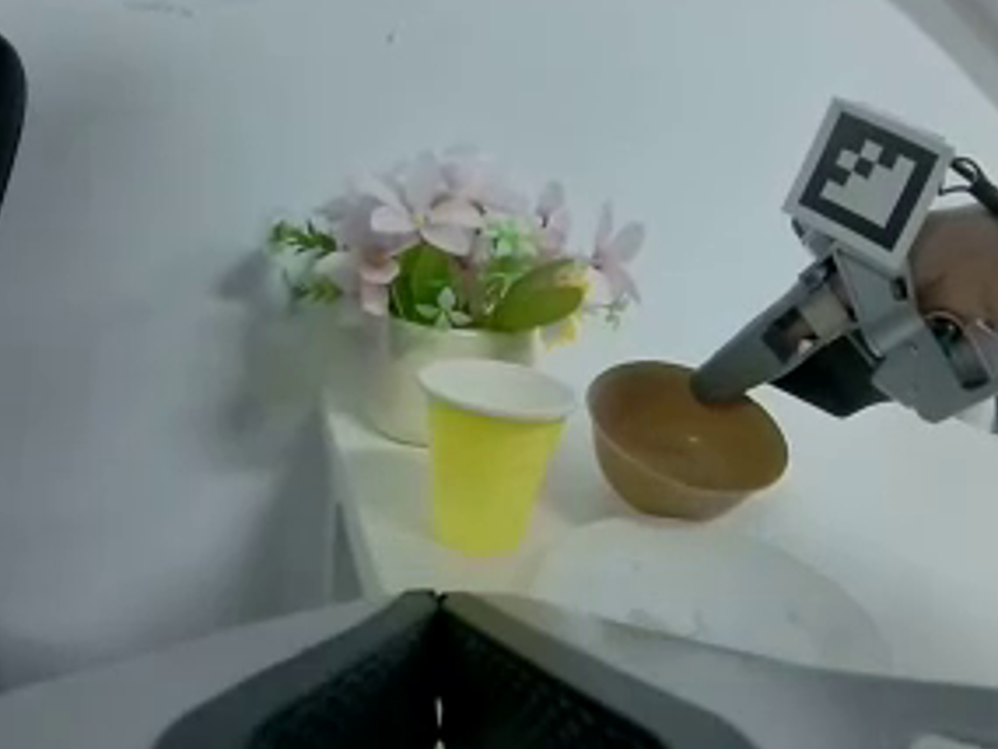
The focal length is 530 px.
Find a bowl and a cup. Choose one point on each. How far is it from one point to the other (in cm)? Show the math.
Bowl: pixel (681, 449), depth ≈ 30.4 cm
Cup: pixel (495, 456), depth ≈ 22.2 cm
Gap in the image plane ≈ 12.7 cm
Depth gap = 30.4 − 22.2 = 8.2 cm
Distance = √(gap in the image plane² + depth gap²) = √(12.7² + 8.2²) = 15.1 cm
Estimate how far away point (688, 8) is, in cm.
45.2
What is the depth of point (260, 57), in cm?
35.6
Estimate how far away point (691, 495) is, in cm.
25.0
